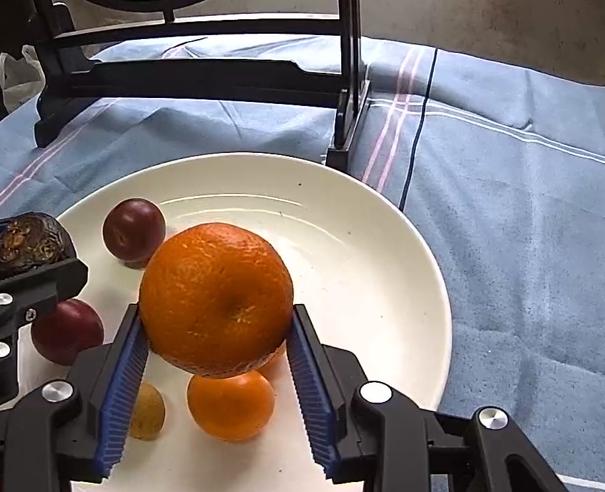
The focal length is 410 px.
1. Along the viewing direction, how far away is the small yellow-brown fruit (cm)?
16.2cm
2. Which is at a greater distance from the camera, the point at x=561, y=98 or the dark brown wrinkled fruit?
the point at x=561, y=98
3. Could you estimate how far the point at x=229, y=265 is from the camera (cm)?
10.7cm
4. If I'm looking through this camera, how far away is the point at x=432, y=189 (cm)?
30.5cm
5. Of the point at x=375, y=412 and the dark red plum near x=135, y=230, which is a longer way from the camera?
the dark red plum near x=135, y=230
